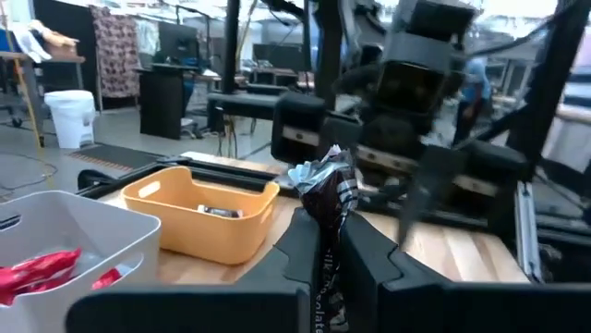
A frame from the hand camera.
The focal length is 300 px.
Prompt: Estimate the distance that separates the white bin seen at <68, 117> and the point at <319, 227>.
Response: 4.21 m

Prompt: For this photo, is the point at <18, 108> or the brown bar seen at <325, 193> closer to the camera?
Response: the brown bar seen at <325, 193>

Prompt: i need the depth for the white bin seen at <68, 117>
Response: 3.34 m

Prompt: Does the point at <319, 227> appear closer to the camera than the point at <153, 93> in this picture? Yes or no?
Response: yes

